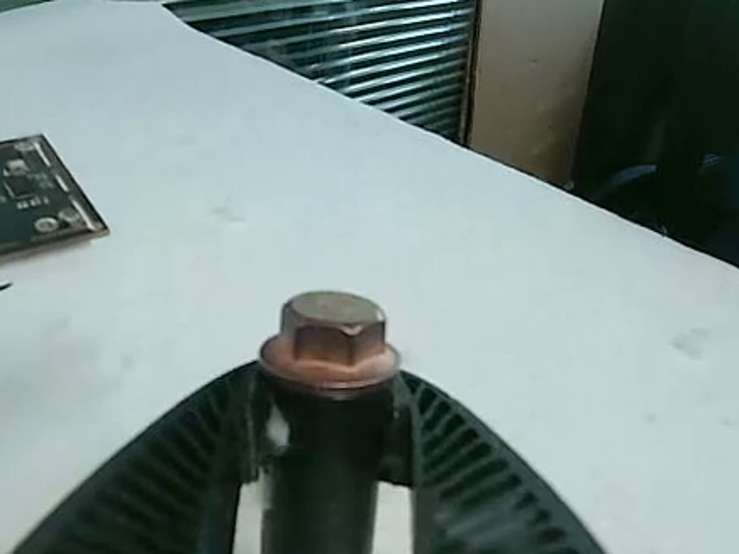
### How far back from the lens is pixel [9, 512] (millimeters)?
245 millimeters

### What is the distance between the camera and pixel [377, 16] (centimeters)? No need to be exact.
101 centimeters

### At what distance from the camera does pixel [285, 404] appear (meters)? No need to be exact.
0.12 meters

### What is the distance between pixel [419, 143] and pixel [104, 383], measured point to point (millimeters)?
310 millimeters

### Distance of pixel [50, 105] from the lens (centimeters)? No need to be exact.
51 centimeters

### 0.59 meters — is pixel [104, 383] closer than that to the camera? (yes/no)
yes

